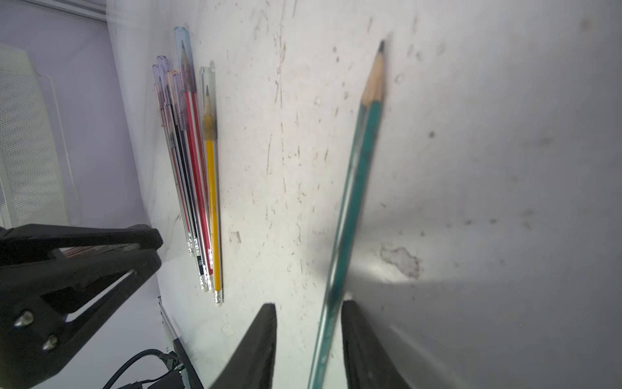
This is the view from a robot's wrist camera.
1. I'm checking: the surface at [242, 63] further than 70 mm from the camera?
yep
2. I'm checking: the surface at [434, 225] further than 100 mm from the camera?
nope
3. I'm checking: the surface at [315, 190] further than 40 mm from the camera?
yep
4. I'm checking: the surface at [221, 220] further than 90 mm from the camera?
yep
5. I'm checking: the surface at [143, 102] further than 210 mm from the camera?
yep
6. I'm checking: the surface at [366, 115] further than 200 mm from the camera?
nope
